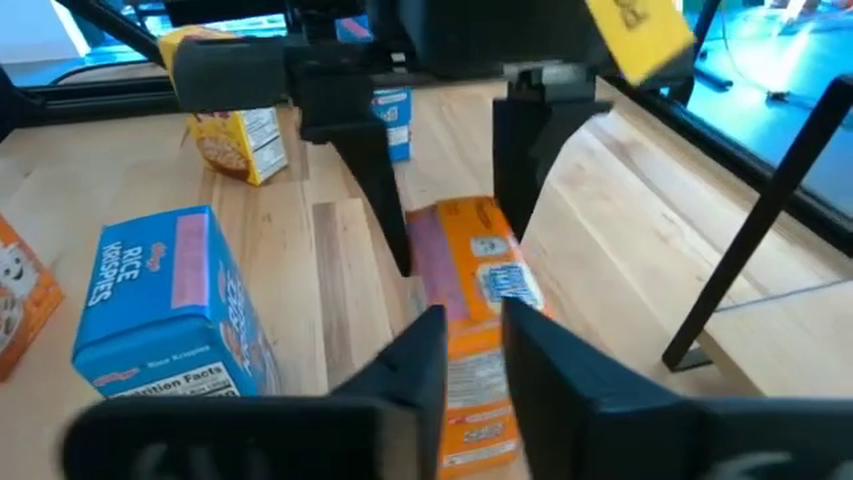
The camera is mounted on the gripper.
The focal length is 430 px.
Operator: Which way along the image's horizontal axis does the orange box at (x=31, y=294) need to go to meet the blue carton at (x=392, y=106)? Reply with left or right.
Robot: right
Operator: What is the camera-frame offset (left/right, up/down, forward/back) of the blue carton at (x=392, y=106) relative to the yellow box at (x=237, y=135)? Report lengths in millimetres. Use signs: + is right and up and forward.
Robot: [+131, +32, +24]
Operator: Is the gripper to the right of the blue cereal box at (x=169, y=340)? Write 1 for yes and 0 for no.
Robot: 1
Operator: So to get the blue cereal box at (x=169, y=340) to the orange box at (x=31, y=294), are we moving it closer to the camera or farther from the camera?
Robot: farther
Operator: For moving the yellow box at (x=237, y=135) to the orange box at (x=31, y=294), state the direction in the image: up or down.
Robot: down
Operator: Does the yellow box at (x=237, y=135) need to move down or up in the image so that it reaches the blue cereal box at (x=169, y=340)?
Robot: down
